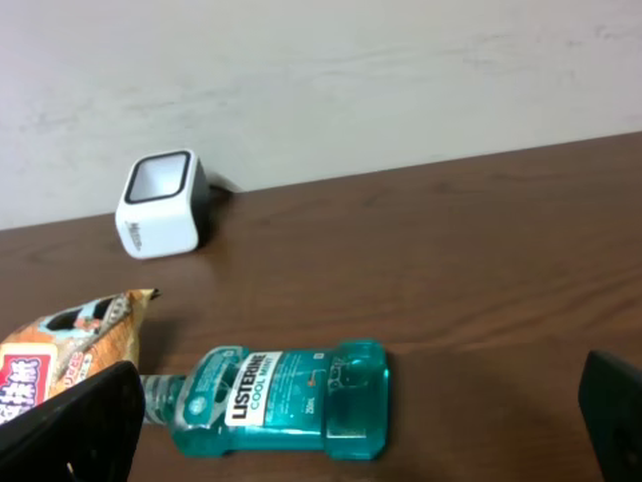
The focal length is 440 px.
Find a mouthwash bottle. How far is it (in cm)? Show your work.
Pixel: (300, 399)
Edge pixels: (265, 352), (265, 449)
Apparent size = 449 − 352 = 97 px
True size ≈ 5.9 cm
Depth = focal length × true size / apparent size = 440 × 5.9 / 97 = 26.8 cm
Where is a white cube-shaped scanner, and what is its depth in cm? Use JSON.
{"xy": [163, 206], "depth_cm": 47.0}
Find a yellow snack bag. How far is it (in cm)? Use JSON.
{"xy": [80, 339], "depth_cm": 29.9}
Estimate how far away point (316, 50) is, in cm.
52.1
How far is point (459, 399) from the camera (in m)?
0.277
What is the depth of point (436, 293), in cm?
36.7
